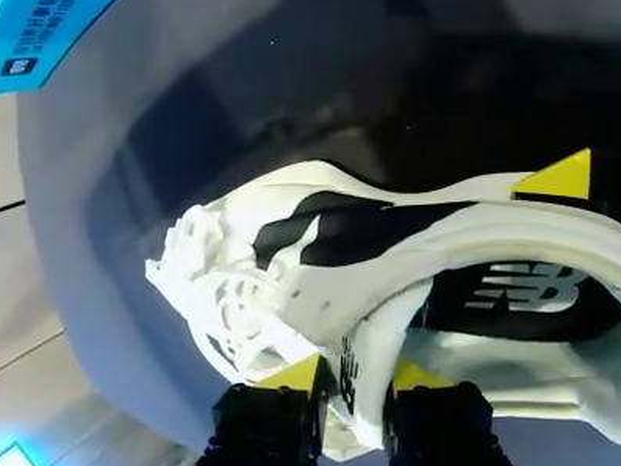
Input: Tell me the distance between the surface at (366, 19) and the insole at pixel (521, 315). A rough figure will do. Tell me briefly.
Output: About 176 millimetres, straight-line.
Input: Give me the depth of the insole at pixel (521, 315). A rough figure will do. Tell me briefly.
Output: Estimated at 126 millimetres.
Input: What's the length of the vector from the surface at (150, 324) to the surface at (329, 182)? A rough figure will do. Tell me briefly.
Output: Best guess: 297 millimetres.
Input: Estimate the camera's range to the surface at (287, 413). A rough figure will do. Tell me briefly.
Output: Estimated at 75 millimetres.
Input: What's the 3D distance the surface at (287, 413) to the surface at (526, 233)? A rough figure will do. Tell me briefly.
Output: Around 85 millimetres.
